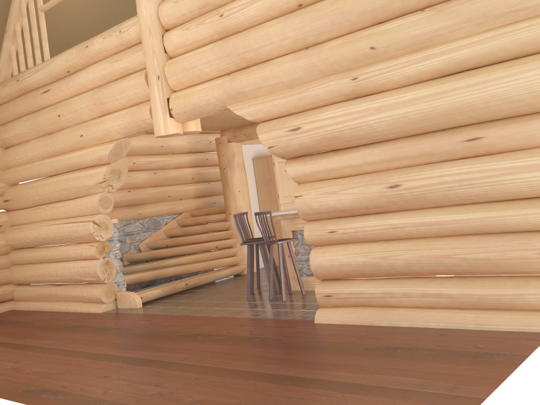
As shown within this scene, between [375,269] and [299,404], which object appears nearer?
[299,404]

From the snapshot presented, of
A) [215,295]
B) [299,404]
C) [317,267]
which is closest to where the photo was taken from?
[299,404]

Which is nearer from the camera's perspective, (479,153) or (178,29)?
(479,153)

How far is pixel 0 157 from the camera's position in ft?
38.3

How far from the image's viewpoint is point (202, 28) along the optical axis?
7.76 metres

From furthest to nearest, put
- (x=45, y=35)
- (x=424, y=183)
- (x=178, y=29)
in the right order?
(x=45, y=35)
(x=178, y=29)
(x=424, y=183)

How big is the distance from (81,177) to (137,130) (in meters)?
1.77

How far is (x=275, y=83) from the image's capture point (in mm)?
7003

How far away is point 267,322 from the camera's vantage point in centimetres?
722

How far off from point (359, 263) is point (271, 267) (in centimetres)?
256

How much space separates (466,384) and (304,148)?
11.1 ft

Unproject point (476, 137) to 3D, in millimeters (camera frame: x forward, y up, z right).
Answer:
(5527, 624, 1975)

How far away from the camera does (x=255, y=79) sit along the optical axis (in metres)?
7.15

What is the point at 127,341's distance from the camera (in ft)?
23.9

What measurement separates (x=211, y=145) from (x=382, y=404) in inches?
401

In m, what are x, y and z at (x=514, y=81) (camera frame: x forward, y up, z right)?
(5.12, 1.07, 2.18)

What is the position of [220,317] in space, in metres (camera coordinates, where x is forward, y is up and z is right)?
(7.94, -1.55, -0.67)

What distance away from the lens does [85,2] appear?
39.7ft

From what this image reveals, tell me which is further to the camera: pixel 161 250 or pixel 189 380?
pixel 161 250

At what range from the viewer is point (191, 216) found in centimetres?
1312

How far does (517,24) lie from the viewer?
5167 mm

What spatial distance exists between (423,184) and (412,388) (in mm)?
2220

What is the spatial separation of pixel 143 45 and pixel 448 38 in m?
4.53
